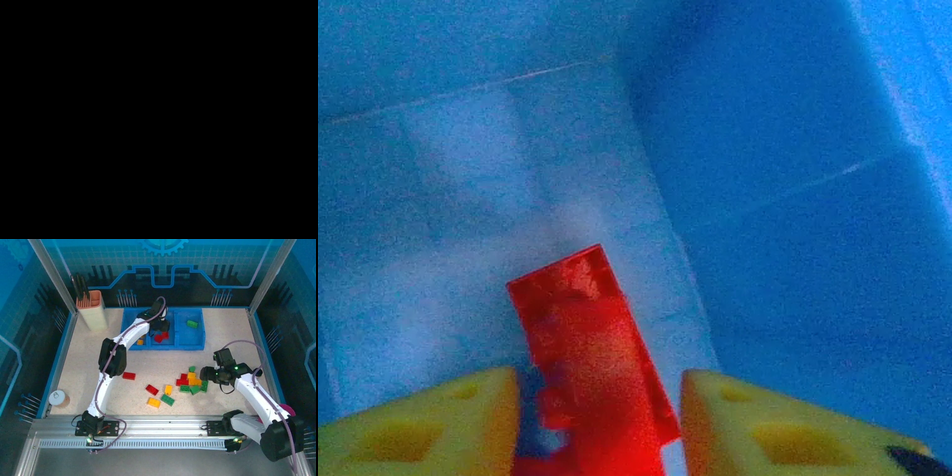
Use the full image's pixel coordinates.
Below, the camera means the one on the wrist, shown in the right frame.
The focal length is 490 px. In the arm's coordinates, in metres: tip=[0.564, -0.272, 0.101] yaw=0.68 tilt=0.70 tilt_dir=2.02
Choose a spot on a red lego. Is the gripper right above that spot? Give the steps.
Red lego: pixel (588, 354)
Going straight down, the gripper lands at: (588, 388)
Offset right in the picture ≈ 0.000 m
Offset up in the picture ≈ 0.006 m
Picture right, in the arm's axes = (cos(yaw), sin(yaw)) = (cos(0.68), sin(0.68)) = (0.778, 0.629)
Picture up, in the arm's axes = (-sin(yaw), cos(yaw)) = (-0.629, 0.778)
Move = offset right × picture right + offset up × picture up = 0.000 × (0.778, 0.629) + 0.006 × (-0.629, 0.778) = (-0.004, 0.005) m
New position = tip + move = (0.564, -0.272) + (-0.004, 0.005) = (0.560, -0.267) m
Length of the move = √((-0.004)² + 0.005²) = 0.006 m
Lined up (within 0.02 m)? 0.006 < 0.02, so yes
